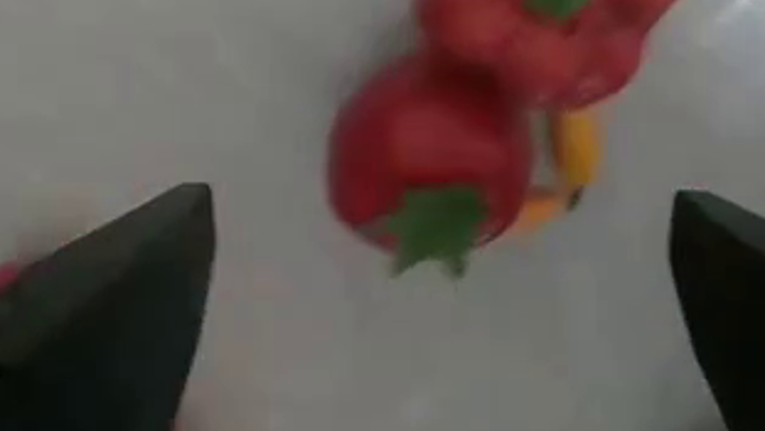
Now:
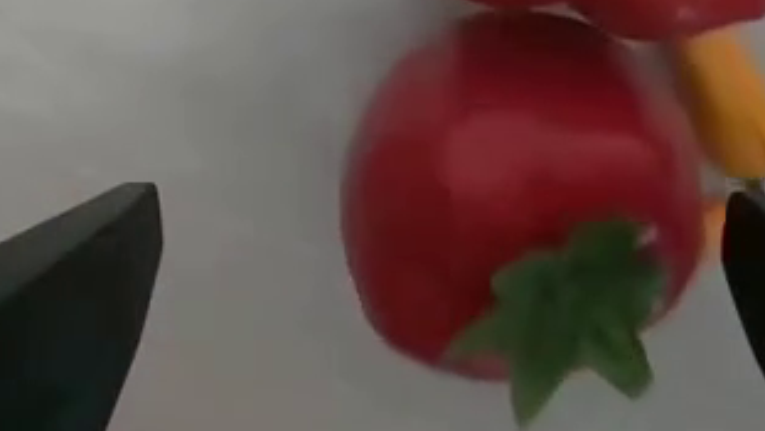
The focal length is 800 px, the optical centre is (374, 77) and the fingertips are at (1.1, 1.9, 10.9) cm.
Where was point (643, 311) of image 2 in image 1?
[474, 237]
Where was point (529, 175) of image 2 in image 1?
[437, 149]
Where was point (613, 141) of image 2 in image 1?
[486, 146]
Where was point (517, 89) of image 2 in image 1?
[447, 104]
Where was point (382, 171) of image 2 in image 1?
[358, 121]
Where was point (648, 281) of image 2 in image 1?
[483, 223]
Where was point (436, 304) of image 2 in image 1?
[370, 199]
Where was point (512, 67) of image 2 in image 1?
[452, 89]
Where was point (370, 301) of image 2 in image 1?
[335, 187]
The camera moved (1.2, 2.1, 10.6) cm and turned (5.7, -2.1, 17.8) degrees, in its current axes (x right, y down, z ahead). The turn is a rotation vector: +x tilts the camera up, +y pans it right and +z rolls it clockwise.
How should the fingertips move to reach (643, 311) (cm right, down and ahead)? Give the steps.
In image 1: (474, 237)
Lens distortion: small
Corrected for the turn = (474, 237) rotated by (-5.7, 2.1, -17.8) degrees = (564, 277)
Disparity in x = 564 - 643 = -79 px
Pixels from centre = 564 - 374 = 190 px
Depth = (focal length * move right - pixels from centre * move ahead) / disparity = (800 * 1.2 - 190 * 10.6) / (-79) = (960 - 2014) / (-79) = -1054 / (-79) = 13.3 cm
Right of the camera = (x - centre x) * depth / focal length = (643 - 374) * 13.3 / 800 = 4.5 cm
Down from the camera = (y - centre y) * depth / focal length = (311 - 77) * 13.3 / 800 = 3.9 cm
From the fingertips = (right, down, depth) - fingertips = (4.5, 3.9, 13.3) - (1.1, 1.9, 10.9) = (3.4, 2.0, 2.4) cm
Between the fingers? no
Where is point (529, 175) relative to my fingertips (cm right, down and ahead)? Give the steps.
In image 1: (437, 149)
Lens distortion: small
Corrected for the turn = (437, 149) rotated by (-5.7, 2.1, -17.8) degrees = (499, 202)
Disparity in x = 499 - 529 = -30 px
Pixels from centre = 499 - 374 = 125 px
Depth = (focal length * move right - pixels from centre * move ahead) / disparity = (800 * 1.2 - 125 * 10.6) / (-30) = (960 - 1325) / (-30) = -365 / (-30) = 12.2 cm
Right of the camera = (x - centre x) * depth / focal length = (529 - 374) * 12.2 / 800 = 2.4 cm
Down from the camera = (y - centre y) * depth / focal length = (175 - 77) * 12.2 / 800 = 1.5 cm
From the fingertips = (right, down, depth) - fingertips = (2.4, 1.5, 12.2) - (1.1, 1.9, 10.9) = (1.3, -0.4, 1.3) cm
Between the fingers? maybe
